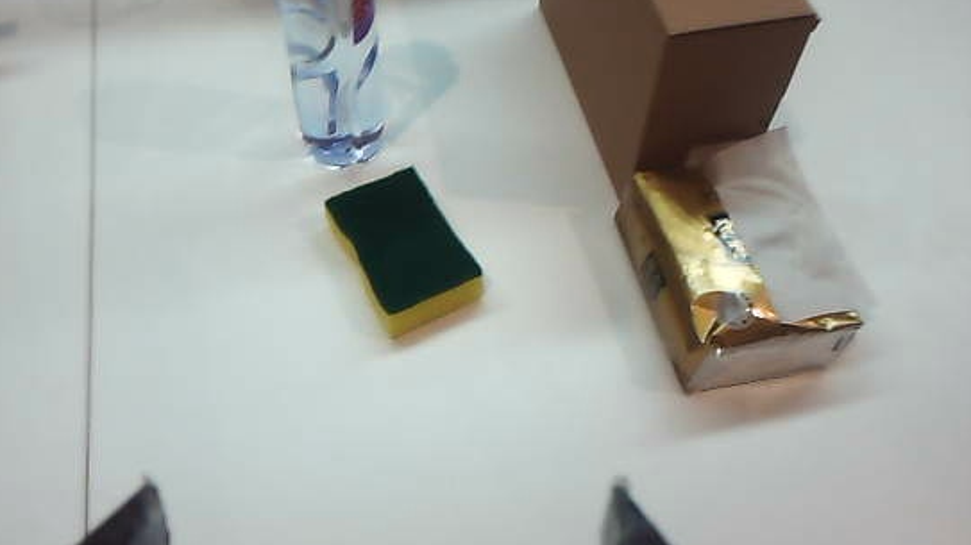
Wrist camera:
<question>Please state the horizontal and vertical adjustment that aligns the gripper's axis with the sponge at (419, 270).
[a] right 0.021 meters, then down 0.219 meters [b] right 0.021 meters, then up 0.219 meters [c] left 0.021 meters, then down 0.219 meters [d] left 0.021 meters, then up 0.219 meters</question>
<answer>[c]</answer>
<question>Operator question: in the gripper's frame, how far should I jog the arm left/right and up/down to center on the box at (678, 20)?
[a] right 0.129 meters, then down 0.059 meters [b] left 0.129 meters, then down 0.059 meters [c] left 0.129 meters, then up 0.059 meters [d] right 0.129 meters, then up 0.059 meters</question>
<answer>[a]</answer>
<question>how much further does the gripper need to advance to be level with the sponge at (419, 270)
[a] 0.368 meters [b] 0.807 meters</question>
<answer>[a]</answer>
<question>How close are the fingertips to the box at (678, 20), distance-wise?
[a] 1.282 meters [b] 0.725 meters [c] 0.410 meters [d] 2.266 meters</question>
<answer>[c]</answer>
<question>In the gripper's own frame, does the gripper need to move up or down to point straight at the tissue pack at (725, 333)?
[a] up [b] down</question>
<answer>[b]</answer>
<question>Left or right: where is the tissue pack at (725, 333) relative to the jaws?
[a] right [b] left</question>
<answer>[a]</answer>
